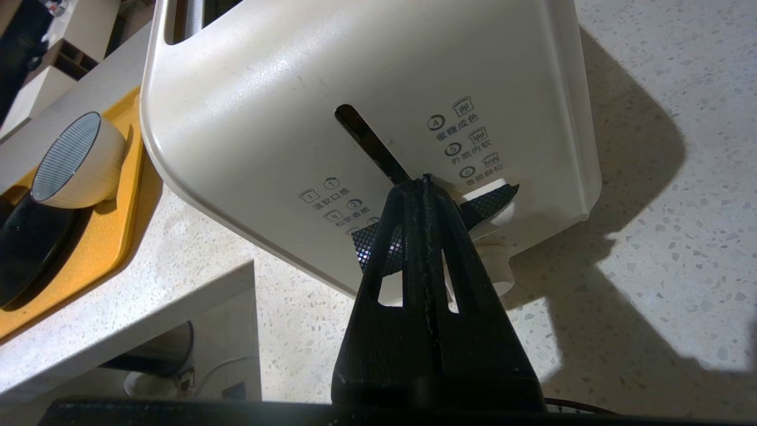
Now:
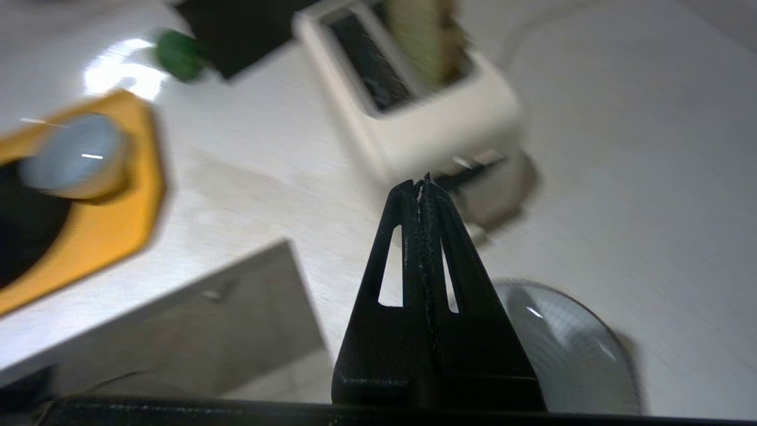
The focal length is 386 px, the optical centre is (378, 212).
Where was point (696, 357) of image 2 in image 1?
out of view
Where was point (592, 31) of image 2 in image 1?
out of view
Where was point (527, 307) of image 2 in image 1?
out of view
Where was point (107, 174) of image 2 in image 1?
[85, 179]
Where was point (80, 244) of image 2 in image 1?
[79, 256]
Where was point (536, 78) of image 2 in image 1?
out of view
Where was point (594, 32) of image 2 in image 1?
out of view
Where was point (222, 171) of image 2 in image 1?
hidden
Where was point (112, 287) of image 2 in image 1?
[91, 310]
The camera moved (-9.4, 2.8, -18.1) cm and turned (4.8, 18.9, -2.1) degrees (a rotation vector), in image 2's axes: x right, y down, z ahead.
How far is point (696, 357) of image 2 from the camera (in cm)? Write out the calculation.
Match in image 1: out of view, so can't triangulate
Depth by eye ~ 31.2 cm
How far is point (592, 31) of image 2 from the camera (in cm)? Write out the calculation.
Match in image 1: out of view, so can't triangulate
Depth by eye ~ 50.0 cm
